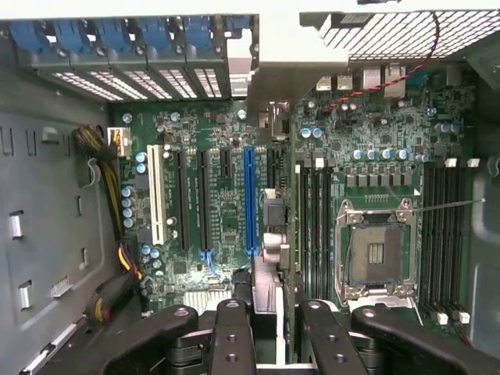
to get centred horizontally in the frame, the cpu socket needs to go left.
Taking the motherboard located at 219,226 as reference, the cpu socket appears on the right side in the photo.
